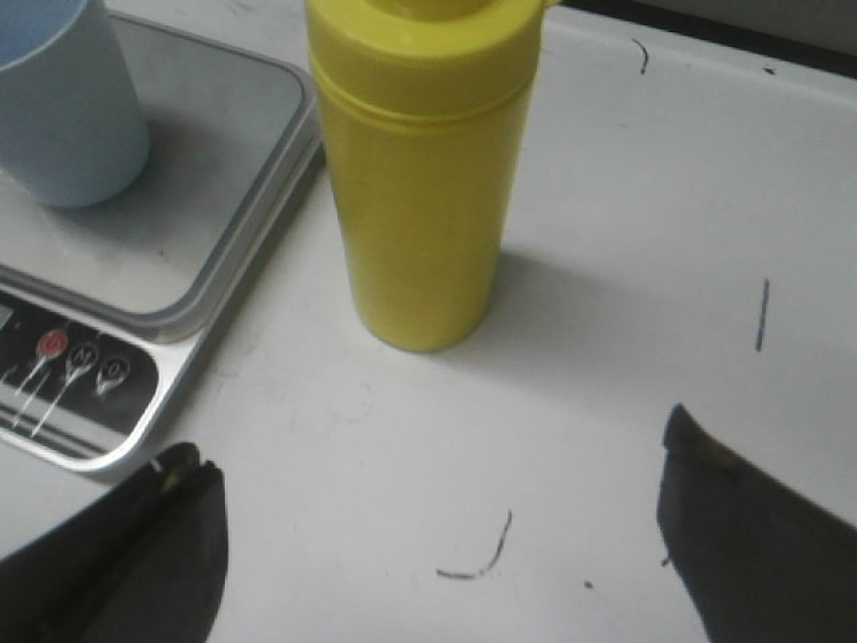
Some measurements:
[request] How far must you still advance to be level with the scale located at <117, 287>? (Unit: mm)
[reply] About 154 mm
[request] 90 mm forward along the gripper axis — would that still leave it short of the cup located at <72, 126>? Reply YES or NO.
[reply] YES
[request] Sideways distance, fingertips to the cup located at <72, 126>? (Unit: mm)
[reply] Left by 129 mm
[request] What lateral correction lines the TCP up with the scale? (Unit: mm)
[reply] Left by 128 mm
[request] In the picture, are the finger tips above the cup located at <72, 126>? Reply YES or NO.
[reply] NO
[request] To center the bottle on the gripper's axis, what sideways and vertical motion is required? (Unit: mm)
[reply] Left by 4 mm, up by 66 mm
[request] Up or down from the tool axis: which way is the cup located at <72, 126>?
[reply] Up
